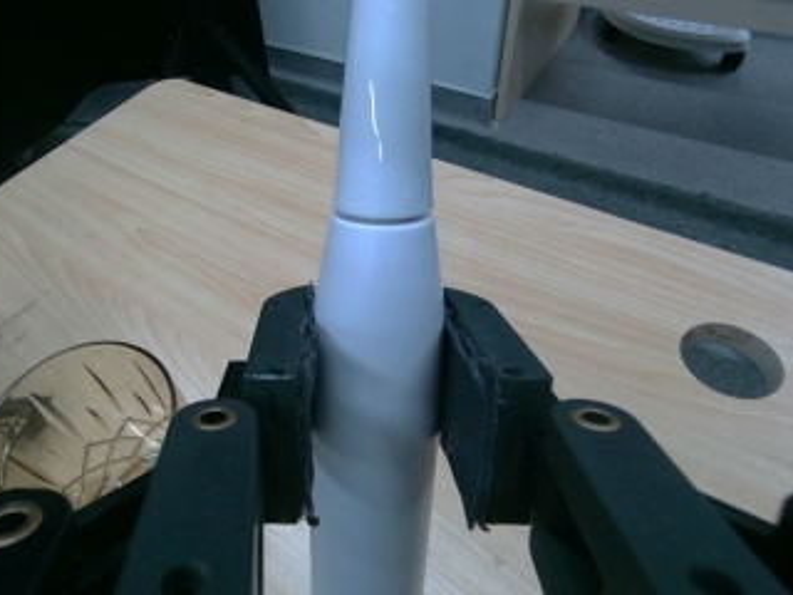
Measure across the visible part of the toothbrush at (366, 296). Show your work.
Actual size ≈ 2.1 cm
Edge pixels: (316, 296), (442, 298)
Size in pixels = √((442 - 316)² + (298 - 296)²) = 126 px
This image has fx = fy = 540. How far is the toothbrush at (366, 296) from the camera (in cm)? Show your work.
Distance = focal length × actual size / size in pixels = 540 × 2.1 / 126 = 9.0 cm
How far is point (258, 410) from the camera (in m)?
0.07
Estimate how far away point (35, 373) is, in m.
0.22
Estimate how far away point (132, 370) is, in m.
0.23
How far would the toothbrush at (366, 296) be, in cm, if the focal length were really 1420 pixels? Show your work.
Distance = focal length × actual size / size in pixels = 1420 × 2.1 / 126 = 23.7 cm
